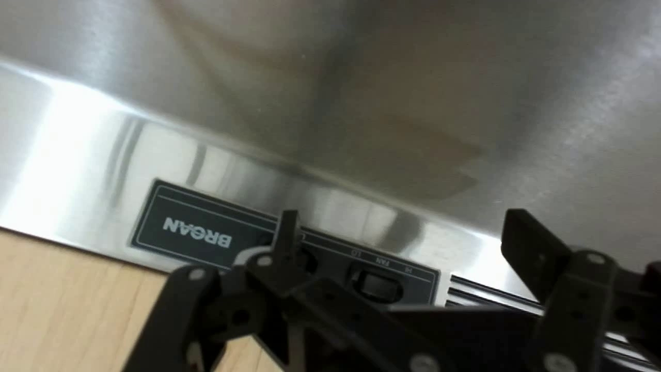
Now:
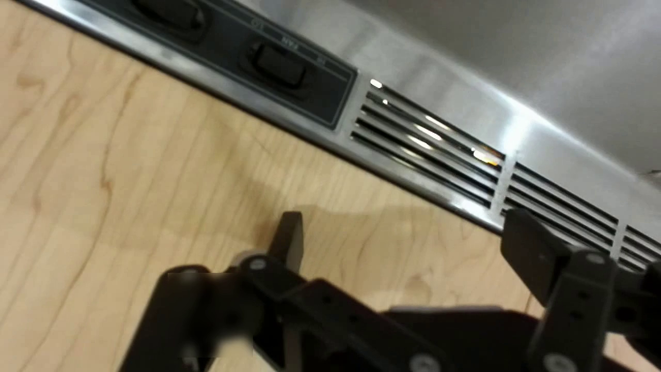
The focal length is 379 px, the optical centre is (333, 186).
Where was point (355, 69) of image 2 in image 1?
[437, 270]
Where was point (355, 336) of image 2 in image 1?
on the gripper
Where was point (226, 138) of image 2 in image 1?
hidden
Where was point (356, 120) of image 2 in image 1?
hidden
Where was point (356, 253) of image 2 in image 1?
out of view
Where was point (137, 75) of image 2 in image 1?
hidden
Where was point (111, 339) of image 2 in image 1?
out of view
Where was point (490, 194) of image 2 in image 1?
hidden
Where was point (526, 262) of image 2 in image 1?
on the gripper
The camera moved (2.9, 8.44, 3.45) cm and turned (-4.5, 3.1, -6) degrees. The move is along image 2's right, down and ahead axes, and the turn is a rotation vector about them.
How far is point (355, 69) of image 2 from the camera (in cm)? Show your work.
In image 1: (437, 270)
Lens distortion: small
With the camera's turn undone = (437, 270) rotated by (4.5, -3.1, 6) degrees = (406, 247)
Shift in y = 247 - 69 = 178 px
Pixels from centre = 247 - 186 = 61 px
Depth = (focal length · move down - pixels from centre · move ahead) / shift = (379 · 8.44 - 61 · 3.45) / 178 = (3198.76 - 210.45) / 178 = 2988.31 / 178 = 16.8 cm
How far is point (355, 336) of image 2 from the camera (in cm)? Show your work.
In image 1: it moves with the camera, so can't triangulate
Depth ≈ 7.9 cm
